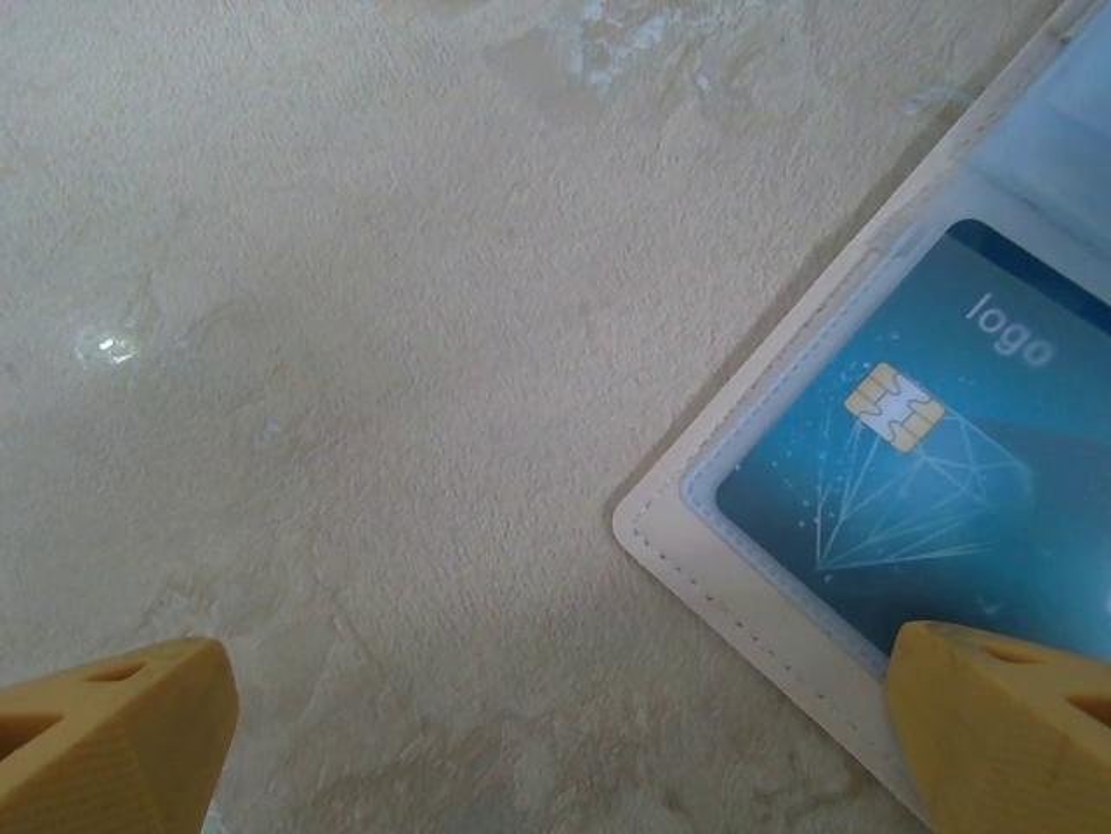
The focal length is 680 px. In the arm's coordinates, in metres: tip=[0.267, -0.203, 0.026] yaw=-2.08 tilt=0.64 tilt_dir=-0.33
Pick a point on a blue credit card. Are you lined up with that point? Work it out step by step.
Blue credit card: at (931, 482)
Going straight down, the gripper lands at: (564, 645)
Error right in the picture ≈ 0.053 m
Error up in the picture ≈ 0.025 m
Picture right, in the arm's axes = (cos(yaw), sin(yaw)) = (cos(-2.08), sin(-2.08)) = (-0.487, -0.873)
Picture up, in the arm's axes = (-sin(yaw), cos(yaw)) = (0.873, -0.487)
Move = error right · picture right + error up · picture up = 0.053 · (-0.487, -0.873) + 0.025 · (0.873, -0.487) = (-0.004, -0.058) m
Target = tip + move = (0.267, -0.203) + (-0.004, -0.058) = (0.263, -0.261) m
Distance to move = √((-0.004)² + (-0.058)²) = 0.058 m
Lined up (within 0.02 m)? 0.058 ≥ 0.02, so no
